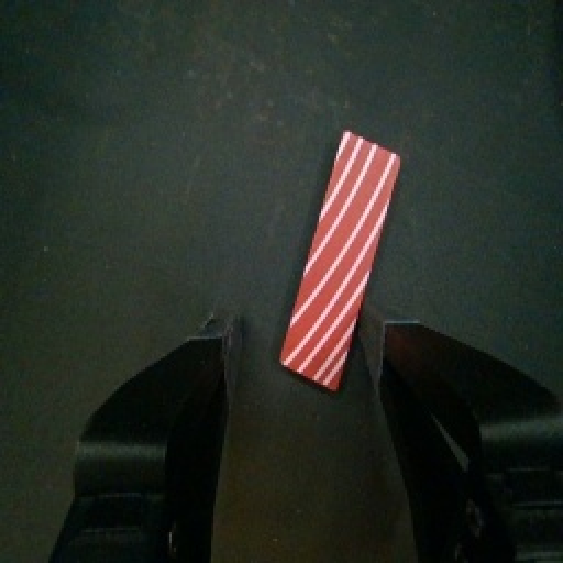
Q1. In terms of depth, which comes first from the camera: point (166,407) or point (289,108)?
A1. point (166,407)

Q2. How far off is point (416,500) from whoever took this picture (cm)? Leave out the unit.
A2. 10.2

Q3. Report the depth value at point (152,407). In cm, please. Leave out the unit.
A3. 7.9

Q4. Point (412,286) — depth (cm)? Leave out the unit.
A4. 16.1

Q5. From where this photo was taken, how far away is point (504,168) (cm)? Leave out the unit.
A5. 16.2

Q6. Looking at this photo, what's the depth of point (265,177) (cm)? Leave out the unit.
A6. 16.6

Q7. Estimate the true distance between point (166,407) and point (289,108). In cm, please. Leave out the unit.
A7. 12.5

